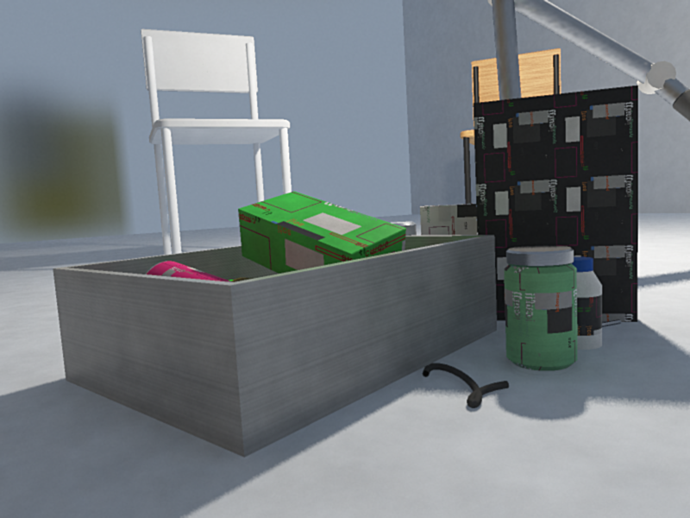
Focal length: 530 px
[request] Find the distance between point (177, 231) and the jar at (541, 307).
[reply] Roughly 138.2 centimeters.
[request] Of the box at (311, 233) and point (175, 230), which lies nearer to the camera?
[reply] The box at (311, 233).
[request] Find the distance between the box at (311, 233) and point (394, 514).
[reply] Roughly 31.2 centimeters.
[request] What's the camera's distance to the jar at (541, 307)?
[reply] Roughly 49.1 centimeters.
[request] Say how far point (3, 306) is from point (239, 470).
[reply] Roughly 97.4 centimeters.
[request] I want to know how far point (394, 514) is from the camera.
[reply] Roughly 28.7 centimeters.
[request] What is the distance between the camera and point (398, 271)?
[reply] Roughly 49.6 centimeters.
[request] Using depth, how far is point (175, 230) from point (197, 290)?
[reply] Roughly 136.2 centimeters.
